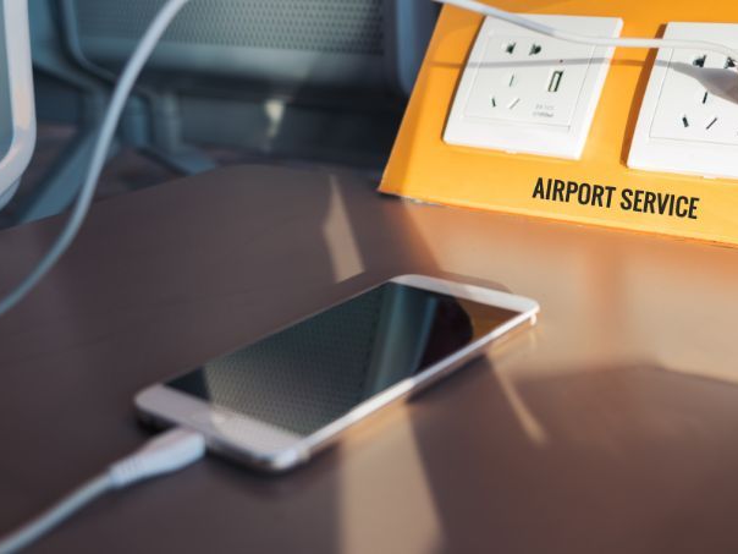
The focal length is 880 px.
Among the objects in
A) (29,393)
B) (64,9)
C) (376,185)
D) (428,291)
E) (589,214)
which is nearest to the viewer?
(29,393)

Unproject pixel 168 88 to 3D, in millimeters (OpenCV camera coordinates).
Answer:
(-230, -216, 1033)

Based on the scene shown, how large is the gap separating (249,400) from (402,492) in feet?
0.26

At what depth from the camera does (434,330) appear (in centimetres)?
40

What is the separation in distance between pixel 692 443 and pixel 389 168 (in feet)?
1.20

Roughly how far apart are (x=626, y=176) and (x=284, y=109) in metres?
0.48

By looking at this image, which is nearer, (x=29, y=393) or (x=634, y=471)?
(x=634, y=471)

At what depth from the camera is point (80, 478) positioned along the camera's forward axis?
32 centimetres

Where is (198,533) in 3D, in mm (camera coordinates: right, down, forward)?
(-54, 82, 285)

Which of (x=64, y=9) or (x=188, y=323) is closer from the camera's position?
(x=188, y=323)

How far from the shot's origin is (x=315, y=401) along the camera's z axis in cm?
35

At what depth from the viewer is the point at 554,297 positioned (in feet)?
1.49

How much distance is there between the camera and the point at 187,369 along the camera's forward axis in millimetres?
377

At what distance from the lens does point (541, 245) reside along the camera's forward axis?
52 centimetres

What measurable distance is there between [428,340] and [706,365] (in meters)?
0.12

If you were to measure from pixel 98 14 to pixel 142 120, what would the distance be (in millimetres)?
129

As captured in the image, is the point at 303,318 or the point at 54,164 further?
the point at 54,164

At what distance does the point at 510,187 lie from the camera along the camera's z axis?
22.7 inches

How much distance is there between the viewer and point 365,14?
799mm

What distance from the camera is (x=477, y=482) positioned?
0.30 meters

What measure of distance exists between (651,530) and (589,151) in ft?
1.07

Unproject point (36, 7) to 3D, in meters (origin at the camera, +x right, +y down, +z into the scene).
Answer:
(-0.40, -0.32, 1.09)

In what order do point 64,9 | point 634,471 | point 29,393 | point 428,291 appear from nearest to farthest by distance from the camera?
1. point 634,471
2. point 29,393
3. point 428,291
4. point 64,9
